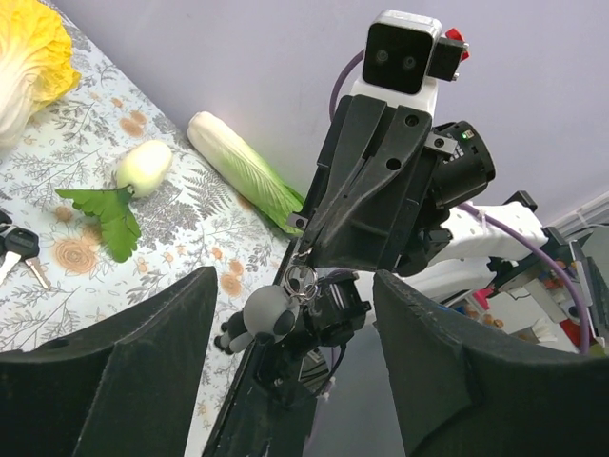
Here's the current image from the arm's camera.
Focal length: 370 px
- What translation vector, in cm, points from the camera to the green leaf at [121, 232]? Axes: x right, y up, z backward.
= -21.6, -0.1, -45.6
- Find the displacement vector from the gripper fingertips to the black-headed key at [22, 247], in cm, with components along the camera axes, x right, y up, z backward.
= -26.3, 0.3, -20.6
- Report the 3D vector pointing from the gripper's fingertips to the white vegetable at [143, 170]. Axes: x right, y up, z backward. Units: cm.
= -20.3, 9.9, -34.5
